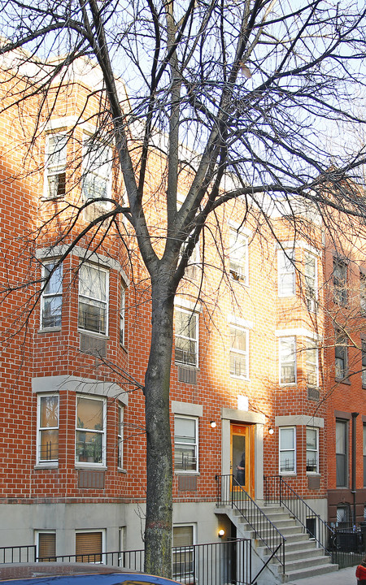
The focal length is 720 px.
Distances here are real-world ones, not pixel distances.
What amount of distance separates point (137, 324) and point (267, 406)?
23.6ft

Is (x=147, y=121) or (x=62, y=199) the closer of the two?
(x=147, y=121)

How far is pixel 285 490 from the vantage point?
2238 centimetres

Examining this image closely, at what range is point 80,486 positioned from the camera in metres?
14.5

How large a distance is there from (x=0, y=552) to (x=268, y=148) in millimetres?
9131

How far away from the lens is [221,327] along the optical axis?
68.7 feet

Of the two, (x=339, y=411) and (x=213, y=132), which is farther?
(x=339, y=411)

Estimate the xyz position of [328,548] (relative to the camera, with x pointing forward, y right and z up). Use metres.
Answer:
(22.66, 4.58, -8.03)

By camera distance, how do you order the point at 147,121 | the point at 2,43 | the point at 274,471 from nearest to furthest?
the point at 147,121 < the point at 2,43 < the point at 274,471

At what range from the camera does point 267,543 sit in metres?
18.2

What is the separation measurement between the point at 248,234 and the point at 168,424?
13.7 m

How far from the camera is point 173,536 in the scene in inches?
705

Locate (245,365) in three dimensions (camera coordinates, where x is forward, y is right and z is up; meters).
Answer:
(22.20, 1.91, -2.24)

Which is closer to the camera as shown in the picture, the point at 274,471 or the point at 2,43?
the point at 2,43

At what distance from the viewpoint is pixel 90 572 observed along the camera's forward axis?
4.68 metres

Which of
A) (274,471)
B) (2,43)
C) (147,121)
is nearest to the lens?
(147,121)

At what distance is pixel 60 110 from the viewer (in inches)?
624

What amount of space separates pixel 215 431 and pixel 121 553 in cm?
546

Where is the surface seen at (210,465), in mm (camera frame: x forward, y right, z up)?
(19750, 745, -4751)

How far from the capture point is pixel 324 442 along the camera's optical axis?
24297 mm

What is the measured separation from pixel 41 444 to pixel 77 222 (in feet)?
15.3

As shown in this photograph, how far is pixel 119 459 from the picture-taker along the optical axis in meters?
16.4

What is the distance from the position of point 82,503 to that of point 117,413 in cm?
228
